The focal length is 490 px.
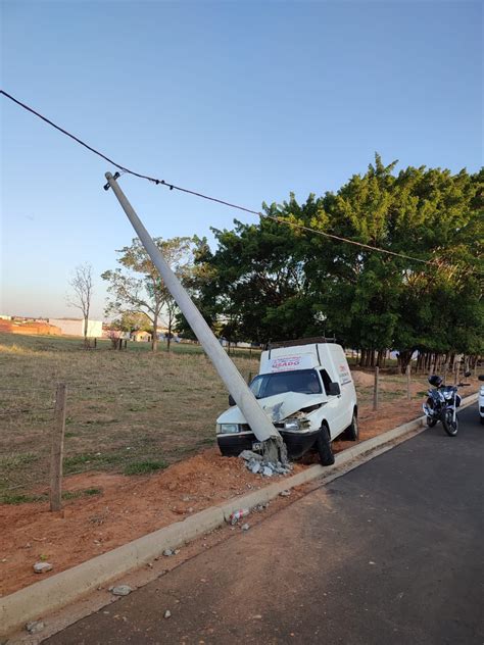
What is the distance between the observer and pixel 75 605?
3.67 m

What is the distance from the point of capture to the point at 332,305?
3072 centimetres

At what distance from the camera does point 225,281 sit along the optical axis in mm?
40812

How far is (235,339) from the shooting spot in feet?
152

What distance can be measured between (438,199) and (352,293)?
381 inches

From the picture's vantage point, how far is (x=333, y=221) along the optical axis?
3186cm

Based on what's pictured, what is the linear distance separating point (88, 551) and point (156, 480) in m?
2.15

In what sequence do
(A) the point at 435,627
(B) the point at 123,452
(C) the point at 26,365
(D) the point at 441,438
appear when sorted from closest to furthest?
(A) the point at 435,627
(B) the point at 123,452
(D) the point at 441,438
(C) the point at 26,365

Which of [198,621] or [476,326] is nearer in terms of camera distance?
[198,621]

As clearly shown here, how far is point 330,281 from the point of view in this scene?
1249 inches

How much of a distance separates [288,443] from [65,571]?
4.19 metres

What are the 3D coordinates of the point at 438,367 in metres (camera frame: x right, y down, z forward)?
(16.60, 3.84, 41.22)

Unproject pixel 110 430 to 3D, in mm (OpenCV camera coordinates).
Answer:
(-3001, 2464, 11164)

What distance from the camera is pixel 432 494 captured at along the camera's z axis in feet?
21.3

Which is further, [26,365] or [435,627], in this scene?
[26,365]

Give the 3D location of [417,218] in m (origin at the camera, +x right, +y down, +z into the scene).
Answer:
(11.03, -6.53, 30.75)

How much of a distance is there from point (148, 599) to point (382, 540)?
241cm

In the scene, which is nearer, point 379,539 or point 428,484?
point 379,539

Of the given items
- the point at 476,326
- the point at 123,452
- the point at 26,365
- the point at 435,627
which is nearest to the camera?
the point at 435,627

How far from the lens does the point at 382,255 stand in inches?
1195

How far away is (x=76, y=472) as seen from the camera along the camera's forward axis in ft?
25.0

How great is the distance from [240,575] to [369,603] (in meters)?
1.07

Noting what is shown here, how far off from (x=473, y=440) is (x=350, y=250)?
21.4m
